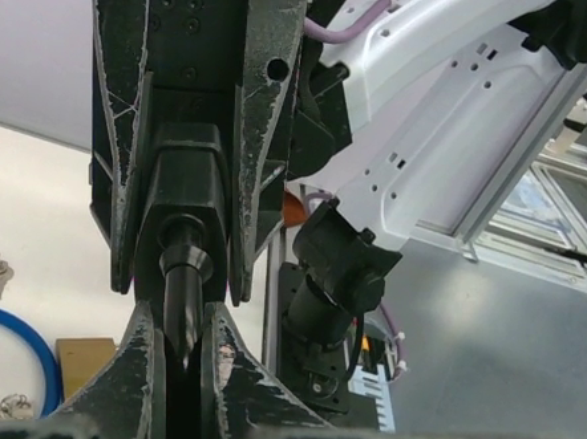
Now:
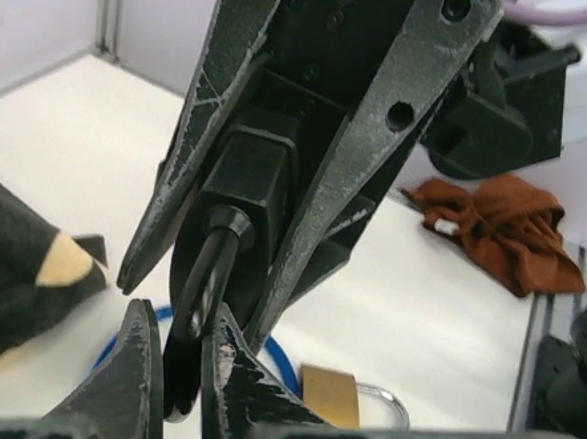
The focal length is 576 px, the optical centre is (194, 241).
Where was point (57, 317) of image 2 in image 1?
out of view
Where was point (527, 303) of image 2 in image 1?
hidden
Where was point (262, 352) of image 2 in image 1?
[13, 337]
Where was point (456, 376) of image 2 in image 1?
hidden
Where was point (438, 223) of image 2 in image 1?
hidden
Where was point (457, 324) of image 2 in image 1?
hidden
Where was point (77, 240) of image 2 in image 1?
out of view
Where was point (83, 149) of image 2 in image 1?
out of view
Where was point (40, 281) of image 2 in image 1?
out of view
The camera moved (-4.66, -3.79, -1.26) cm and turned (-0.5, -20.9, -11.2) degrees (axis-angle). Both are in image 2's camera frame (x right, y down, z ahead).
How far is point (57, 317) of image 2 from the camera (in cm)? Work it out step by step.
Match in image 1: out of view, so can't triangulate
Depth by eye ≈ 46.7 cm
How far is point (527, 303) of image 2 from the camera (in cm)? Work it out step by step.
Match in image 1: hidden, so can't triangulate
Depth by eye ≈ 65.8 cm
